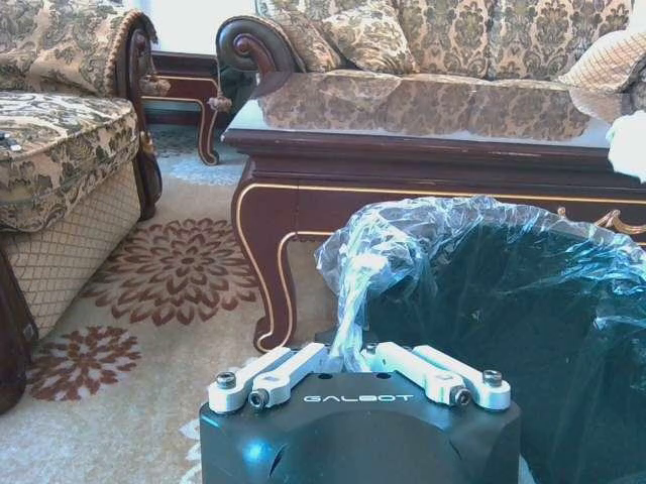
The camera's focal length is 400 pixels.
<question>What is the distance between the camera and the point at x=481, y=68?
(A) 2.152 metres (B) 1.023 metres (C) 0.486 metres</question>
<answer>(A)</answer>
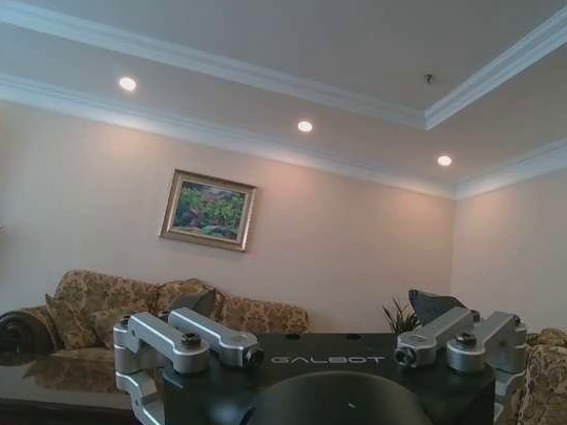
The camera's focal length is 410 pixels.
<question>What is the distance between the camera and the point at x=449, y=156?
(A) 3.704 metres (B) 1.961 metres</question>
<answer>(A)</answer>
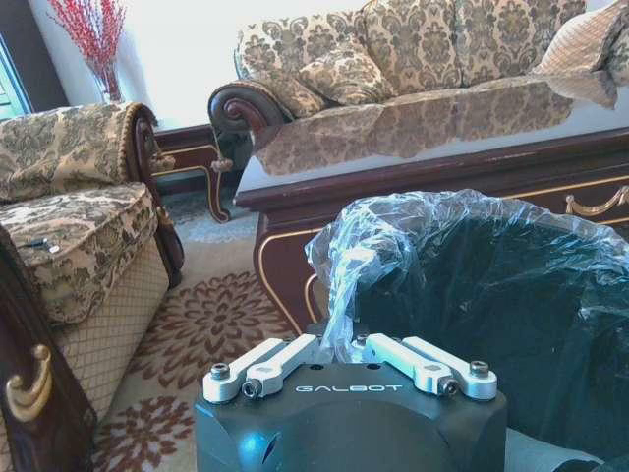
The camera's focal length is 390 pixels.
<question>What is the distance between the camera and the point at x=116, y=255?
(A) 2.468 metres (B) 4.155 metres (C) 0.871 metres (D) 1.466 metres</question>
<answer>(C)</answer>
